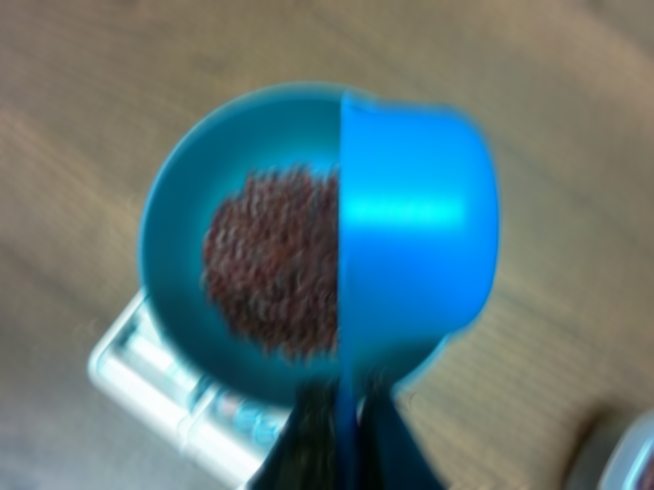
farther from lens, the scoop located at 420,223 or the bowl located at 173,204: the bowl
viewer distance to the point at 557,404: 0.318 metres
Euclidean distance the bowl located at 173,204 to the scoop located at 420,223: 0.175 metres
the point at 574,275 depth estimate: 0.335 metres
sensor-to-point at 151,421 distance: 0.289 metres
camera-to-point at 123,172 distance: 0.327 metres
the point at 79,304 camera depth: 0.311 metres
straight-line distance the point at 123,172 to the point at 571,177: 0.348 metres
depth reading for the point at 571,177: 0.348 metres
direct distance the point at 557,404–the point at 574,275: 0.100 metres
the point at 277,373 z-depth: 0.253 metres
